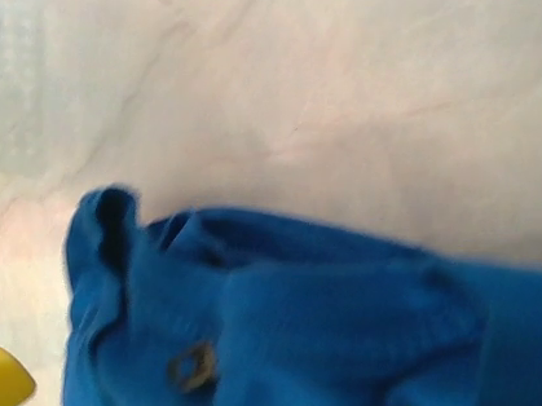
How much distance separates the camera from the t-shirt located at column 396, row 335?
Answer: 118 mm, roughly.
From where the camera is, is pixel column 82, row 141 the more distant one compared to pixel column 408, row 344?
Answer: yes
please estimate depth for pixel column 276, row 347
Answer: 124 mm from the camera.
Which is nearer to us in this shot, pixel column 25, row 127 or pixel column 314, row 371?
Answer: That would be pixel column 314, row 371.
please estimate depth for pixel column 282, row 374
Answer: Looks like 122 mm.
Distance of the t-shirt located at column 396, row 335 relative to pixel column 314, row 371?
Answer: About 22 mm apart.
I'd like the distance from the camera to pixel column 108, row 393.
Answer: I'd estimate 163 mm.
